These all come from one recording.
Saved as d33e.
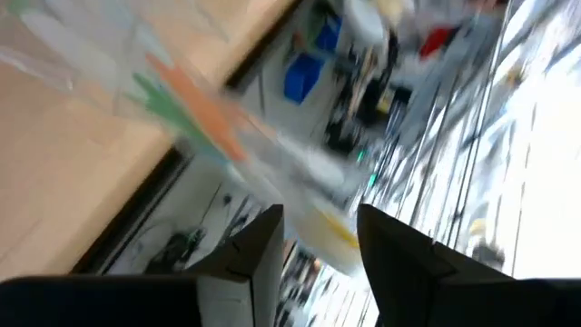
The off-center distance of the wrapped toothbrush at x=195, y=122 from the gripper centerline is 0.056 metres left.
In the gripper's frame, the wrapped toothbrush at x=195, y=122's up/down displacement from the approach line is 0.026 metres up.
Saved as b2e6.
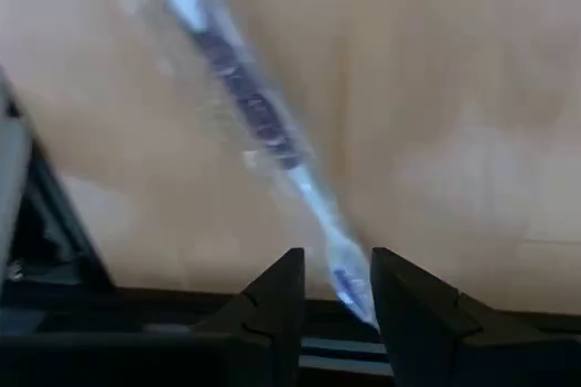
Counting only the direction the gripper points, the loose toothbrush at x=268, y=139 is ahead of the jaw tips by 0.028 metres.
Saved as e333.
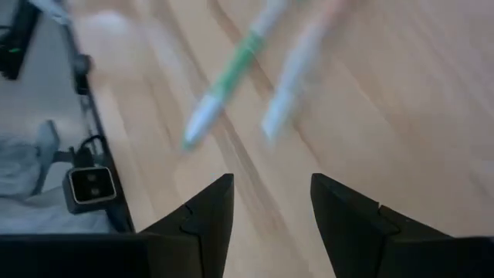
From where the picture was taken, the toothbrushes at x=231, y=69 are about 0.202 metres away.
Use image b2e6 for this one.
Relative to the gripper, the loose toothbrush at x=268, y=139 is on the left.
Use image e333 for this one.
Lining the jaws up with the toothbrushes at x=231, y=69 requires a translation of 0.025 metres left and 0.038 metres up.
